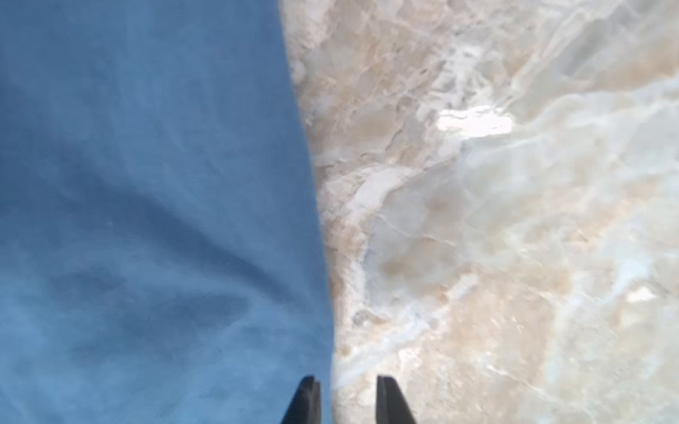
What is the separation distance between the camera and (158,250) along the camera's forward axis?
10.7cm

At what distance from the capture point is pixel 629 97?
8.5 centimetres

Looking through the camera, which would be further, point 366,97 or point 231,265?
point 231,265

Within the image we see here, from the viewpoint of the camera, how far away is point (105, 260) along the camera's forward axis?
0.107 m

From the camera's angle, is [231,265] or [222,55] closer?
[222,55]

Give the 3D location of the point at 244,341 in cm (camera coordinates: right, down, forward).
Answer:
(-2.9, 3.7, 12.3)

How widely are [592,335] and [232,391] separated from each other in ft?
0.386

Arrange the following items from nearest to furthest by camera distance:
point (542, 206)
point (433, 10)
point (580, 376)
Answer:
point (433, 10), point (542, 206), point (580, 376)

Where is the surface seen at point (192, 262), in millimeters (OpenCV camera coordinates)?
(-41, 13, 109)

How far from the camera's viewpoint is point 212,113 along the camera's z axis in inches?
3.52

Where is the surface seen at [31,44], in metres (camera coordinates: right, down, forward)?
(-0.066, -0.034, 0.082)

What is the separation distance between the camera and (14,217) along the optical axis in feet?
0.331

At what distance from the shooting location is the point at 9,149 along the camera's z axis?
0.305 feet

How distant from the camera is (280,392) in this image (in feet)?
0.434

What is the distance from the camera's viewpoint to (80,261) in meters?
0.107

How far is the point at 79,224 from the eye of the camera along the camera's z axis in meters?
0.102

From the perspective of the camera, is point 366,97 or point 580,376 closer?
point 366,97

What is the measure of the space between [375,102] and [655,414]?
0.147 m

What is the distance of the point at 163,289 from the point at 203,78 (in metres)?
0.059

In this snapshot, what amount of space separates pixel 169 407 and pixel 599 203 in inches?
5.70

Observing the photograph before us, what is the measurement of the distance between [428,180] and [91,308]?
10.1 cm

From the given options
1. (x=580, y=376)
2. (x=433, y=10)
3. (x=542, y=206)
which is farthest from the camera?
(x=580, y=376)

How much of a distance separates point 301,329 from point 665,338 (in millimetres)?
116
